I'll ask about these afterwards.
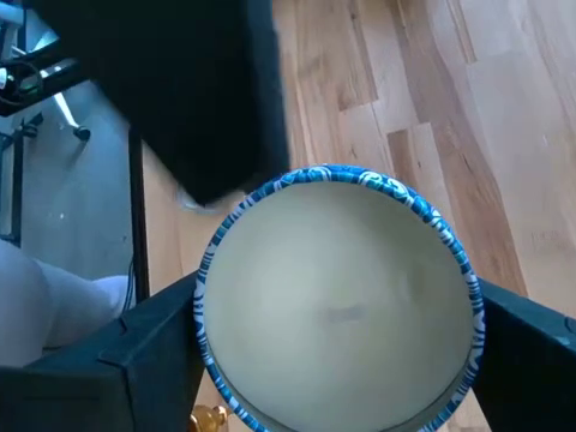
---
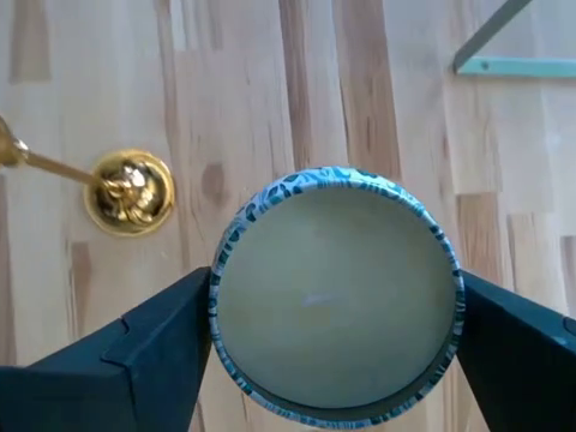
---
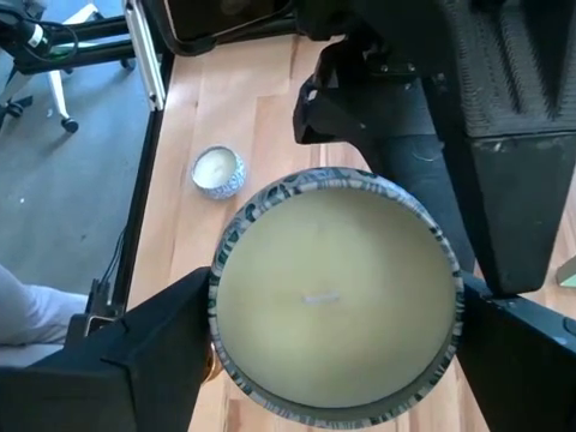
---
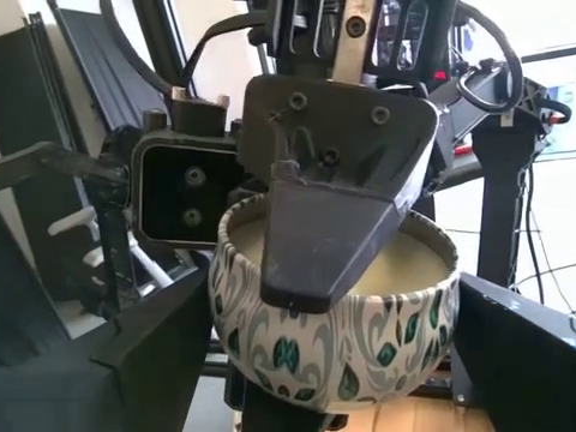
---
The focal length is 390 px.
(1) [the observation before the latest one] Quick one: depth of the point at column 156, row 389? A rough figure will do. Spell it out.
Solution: Sixty-nine millimetres.
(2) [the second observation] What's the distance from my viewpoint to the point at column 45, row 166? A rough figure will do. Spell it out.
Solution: One hundred eighty-four millimetres.
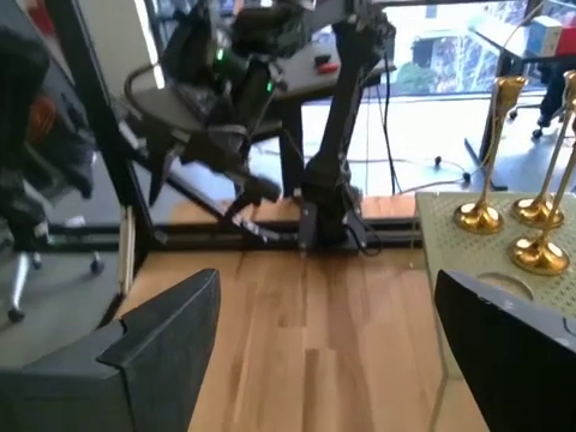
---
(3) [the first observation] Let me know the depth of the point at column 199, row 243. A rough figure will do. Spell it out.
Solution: Four hundred seventy-one millimetres.
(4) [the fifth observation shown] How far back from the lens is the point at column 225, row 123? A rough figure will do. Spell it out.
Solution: Four hundred forty-two millimetres.
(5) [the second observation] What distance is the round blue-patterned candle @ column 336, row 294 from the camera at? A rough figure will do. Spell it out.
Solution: Ninety-three millimetres.
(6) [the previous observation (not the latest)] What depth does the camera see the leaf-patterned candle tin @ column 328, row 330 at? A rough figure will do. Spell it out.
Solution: Seventy-three millimetres.
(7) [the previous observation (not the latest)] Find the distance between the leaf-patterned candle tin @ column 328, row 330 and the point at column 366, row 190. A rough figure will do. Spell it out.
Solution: Thirty-five millimetres.
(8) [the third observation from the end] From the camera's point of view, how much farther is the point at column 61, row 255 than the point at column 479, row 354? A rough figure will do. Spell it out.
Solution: One thousand five hundred eleven millimetres.
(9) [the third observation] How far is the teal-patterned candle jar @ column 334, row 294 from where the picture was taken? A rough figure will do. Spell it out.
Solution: Ninety-four millimetres.
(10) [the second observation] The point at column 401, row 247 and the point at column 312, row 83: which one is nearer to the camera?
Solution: The point at column 401, row 247.
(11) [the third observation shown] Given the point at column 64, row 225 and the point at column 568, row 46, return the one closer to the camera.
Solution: The point at column 568, row 46.
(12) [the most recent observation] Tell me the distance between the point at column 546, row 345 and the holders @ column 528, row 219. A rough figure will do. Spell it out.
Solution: Five hundred thirty-four millimetres.
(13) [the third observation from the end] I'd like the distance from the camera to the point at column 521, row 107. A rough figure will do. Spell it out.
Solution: Seventy-one millimetres.
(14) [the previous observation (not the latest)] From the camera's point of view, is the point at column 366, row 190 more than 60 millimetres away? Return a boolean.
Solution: True
